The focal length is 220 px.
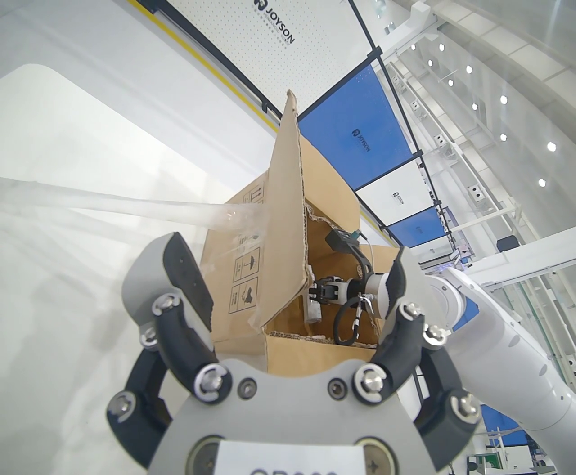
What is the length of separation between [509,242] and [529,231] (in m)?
0.815

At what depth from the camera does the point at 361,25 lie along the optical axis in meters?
1.643

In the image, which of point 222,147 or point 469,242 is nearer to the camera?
point 222,147

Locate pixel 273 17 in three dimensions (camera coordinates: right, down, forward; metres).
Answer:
(-0.158, -1.724, 1.579)

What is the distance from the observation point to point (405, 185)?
3.171 m

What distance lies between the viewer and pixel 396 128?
2.442 metres

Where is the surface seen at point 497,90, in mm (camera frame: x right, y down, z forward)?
(4874, -3546, 4645)

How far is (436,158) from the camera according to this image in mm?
5567

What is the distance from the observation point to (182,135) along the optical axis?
1.266 meters

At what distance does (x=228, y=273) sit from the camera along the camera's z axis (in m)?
0.288

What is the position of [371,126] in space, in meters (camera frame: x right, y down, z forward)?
(0.890, -1.269, 2.417)

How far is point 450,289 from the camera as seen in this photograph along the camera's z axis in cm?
25.9

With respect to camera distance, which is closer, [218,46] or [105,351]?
[105,351]

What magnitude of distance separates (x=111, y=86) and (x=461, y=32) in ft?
24.076

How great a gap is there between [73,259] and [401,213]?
13.532 feet

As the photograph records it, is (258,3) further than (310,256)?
Yes

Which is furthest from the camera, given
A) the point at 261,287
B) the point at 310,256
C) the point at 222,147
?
the point at 222,147

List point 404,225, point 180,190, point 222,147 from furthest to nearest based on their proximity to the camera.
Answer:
point 404,225 → point 222,147 → point 180,190

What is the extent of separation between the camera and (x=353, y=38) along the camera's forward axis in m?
1.721

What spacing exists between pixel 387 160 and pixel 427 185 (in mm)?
884

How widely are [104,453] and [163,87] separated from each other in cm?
171.3

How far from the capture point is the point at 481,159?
5.477m

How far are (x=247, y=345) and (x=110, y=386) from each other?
0.531 ft
